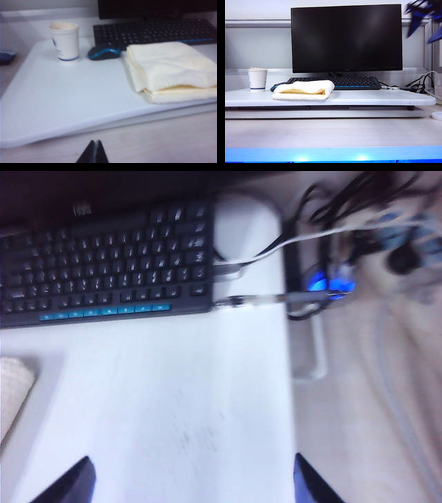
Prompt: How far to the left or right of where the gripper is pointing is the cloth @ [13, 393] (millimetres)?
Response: Left: 221 millimetres.

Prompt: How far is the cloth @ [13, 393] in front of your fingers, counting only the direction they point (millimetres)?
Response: 189 millimetres.

